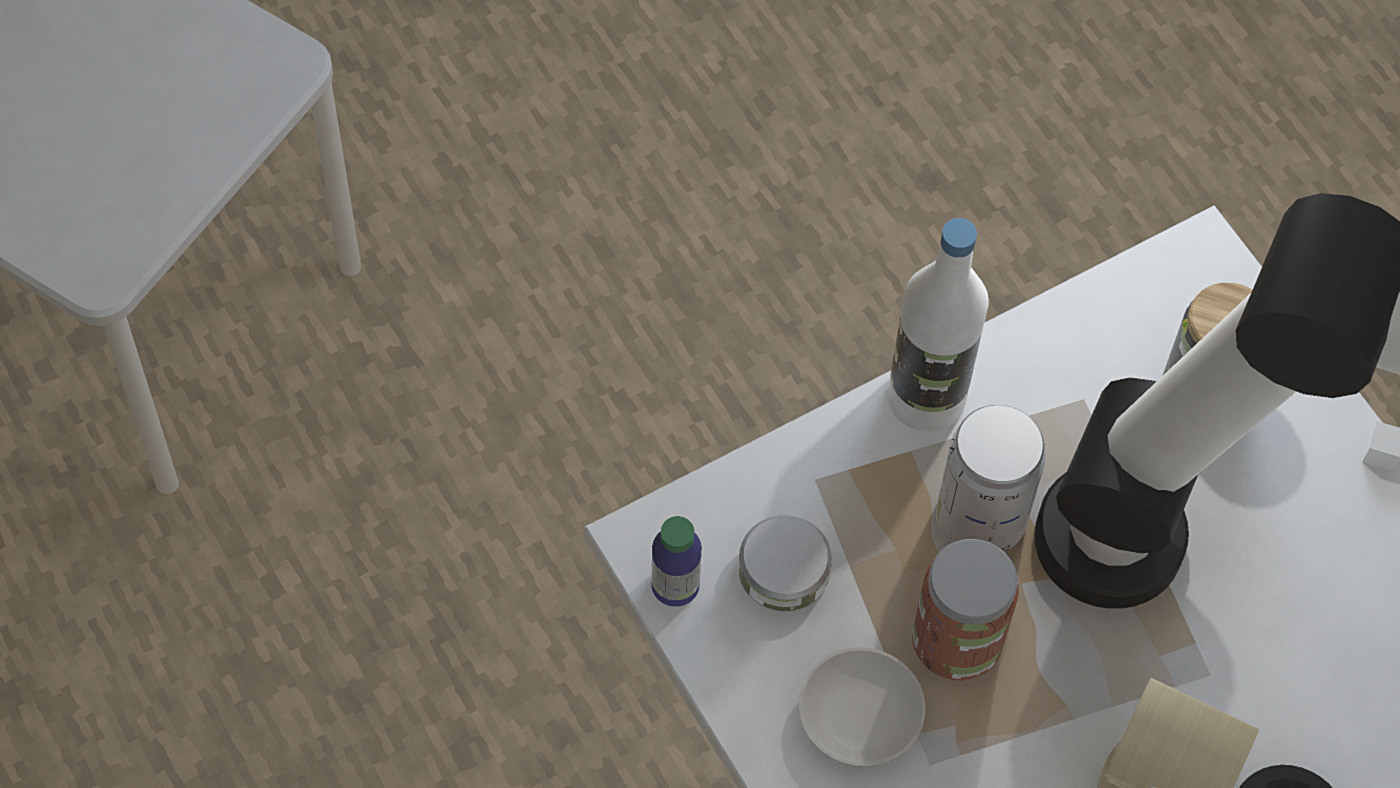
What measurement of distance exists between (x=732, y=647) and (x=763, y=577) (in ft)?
0.23

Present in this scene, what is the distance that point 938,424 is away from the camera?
265.9cm

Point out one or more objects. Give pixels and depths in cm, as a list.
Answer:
- bottle [939,335]: 250.6 cm

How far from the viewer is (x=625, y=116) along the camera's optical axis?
376.8 cm

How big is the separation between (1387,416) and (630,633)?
3.317ft

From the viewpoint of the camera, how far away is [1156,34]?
12.638 ft

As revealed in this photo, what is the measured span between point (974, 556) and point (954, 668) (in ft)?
0.41

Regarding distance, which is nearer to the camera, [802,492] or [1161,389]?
[1161,389]

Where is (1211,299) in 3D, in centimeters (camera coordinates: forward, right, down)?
(258.1, 47.1, -8.7)

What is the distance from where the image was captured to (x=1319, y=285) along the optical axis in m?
2.08

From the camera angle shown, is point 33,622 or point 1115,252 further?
point 1115,252

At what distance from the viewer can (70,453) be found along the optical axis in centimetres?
351.2

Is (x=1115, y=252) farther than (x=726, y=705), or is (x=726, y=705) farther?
(x=1115, y=252)

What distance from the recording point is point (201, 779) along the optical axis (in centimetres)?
331.4

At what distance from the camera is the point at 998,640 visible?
248.9 centimetres

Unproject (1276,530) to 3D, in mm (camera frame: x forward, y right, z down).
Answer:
(2629, 540, 128)

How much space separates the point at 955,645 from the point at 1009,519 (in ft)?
0.45

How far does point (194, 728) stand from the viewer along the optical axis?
3.34 meters
